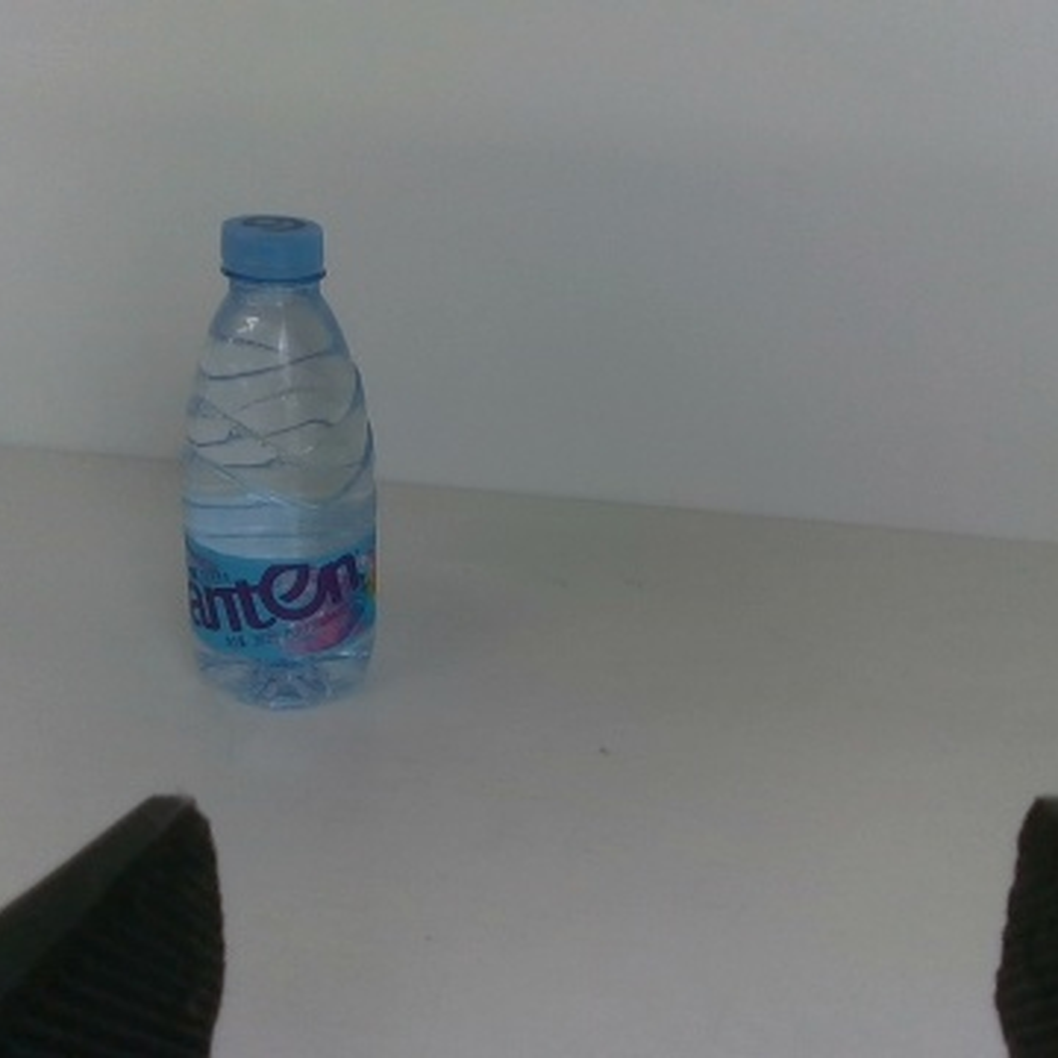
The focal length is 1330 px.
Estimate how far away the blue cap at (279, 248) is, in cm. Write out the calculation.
Actual size ≈ 3.2 cm
Opposite edges: (221, 248), (321, 248)
Size in pixels = 321 - 221 = 100 px
Distance from the camera = focal length × actual size / size in pixels = 1330 × 3.2 / 100 = 42.6 cm
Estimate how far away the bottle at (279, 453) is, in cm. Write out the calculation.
Actual size ≈ 17.1 cm
Opposite edges: (279, 218), (279, 706)
Size in pixels = 706 - 218 = 488 px
Distance from the camera = focal length × actual size / size in pixels = 1330 × 17.1 / 488 = 46.6 cm
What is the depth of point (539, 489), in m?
0.675
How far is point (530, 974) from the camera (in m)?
0.366
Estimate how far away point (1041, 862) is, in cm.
11.0
